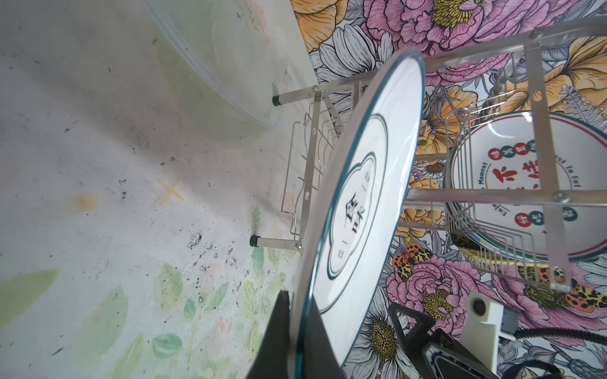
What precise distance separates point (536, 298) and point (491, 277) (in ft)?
0.358

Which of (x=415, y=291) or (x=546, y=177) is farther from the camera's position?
(x=415, y=291)

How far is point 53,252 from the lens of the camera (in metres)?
0.142

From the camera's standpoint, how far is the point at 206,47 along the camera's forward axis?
250mm

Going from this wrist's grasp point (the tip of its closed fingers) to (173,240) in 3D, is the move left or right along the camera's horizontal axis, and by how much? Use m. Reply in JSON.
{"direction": "left", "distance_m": 0.125}

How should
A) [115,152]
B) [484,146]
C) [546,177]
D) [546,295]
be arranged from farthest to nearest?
[546,295] > [484,146] > [546,177] > [115,152]

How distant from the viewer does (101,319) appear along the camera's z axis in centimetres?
16.5

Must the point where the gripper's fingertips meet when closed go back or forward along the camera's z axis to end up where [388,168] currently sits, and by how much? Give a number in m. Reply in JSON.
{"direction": "forward", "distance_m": 0.081}

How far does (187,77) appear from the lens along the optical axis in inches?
8.99

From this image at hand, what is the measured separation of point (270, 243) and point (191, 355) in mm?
142

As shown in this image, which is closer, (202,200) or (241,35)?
(202,200)

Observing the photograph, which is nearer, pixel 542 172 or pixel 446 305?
pixel 542 172

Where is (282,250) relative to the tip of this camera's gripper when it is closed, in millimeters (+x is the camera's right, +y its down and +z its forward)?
(-28, 66, 301)

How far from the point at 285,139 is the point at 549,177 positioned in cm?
33.8

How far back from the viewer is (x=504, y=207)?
304 mm

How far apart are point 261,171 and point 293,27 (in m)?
0.304

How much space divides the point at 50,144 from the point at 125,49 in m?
0.091

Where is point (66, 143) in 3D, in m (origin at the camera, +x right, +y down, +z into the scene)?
(-0.160, -0.026, 0.148)

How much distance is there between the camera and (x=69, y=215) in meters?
0.149

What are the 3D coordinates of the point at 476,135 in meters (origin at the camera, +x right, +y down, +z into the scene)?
(0.276, -0.069, 0.327)

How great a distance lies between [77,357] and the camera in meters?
0.153

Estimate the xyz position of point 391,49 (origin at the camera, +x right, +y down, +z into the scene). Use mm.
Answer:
(217, -289, 490)

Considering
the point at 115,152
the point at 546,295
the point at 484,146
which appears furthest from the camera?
the point at 546,295

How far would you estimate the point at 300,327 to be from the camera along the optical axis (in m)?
0.071

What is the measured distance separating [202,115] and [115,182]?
11.0 centimetres

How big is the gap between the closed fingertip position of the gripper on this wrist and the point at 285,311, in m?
0.025

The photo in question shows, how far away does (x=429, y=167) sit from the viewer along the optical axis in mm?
781
